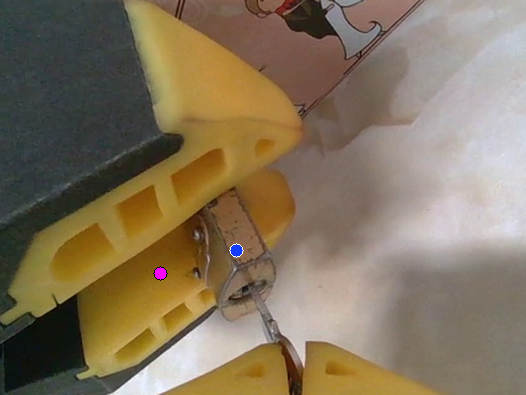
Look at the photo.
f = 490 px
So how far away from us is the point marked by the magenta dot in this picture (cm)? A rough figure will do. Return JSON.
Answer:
{"estimate_cm": 11}
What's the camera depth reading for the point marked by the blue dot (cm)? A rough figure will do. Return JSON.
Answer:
{"estimate_cm": 9}
